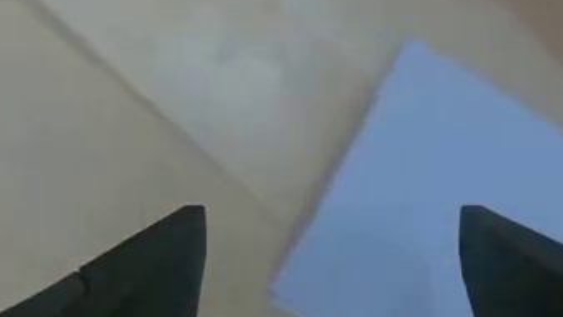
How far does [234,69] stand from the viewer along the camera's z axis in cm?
13.7

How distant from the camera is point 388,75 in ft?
0.469

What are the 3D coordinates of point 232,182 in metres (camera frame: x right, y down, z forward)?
(-0.012, 0.006, 0.133)

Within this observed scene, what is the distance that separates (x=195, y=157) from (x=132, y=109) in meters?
0.020

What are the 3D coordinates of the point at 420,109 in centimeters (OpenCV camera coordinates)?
(3.6, -1.3, 14.0)

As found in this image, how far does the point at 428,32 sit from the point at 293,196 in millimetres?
59

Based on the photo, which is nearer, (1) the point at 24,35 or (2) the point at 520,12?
(1) the point at 24,35

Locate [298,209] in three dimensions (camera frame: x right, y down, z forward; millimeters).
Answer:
(4, 12, 135)

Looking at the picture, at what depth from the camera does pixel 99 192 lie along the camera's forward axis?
128 millimetres

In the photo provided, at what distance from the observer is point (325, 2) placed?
0.144 meters

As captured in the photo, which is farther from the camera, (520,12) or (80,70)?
(520,12)

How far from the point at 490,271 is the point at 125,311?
0.199 ft

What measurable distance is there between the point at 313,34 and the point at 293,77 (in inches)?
0.52

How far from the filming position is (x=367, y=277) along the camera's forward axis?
13.2 cm

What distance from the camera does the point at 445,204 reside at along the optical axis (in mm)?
137

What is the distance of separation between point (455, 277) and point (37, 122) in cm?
10.8

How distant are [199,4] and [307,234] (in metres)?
0.065

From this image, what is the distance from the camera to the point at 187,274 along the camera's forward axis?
94 millimetres

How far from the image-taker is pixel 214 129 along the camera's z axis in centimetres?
13.4

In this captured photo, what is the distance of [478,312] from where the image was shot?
99mm
